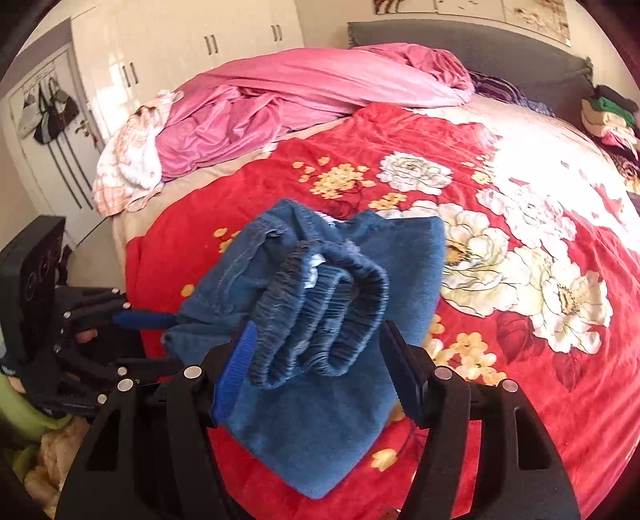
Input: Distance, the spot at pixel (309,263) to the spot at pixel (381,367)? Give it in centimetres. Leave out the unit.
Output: 8.4
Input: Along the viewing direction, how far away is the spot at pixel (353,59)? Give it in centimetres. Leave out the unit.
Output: 54.7
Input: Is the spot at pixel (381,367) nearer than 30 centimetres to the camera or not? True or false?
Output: True.
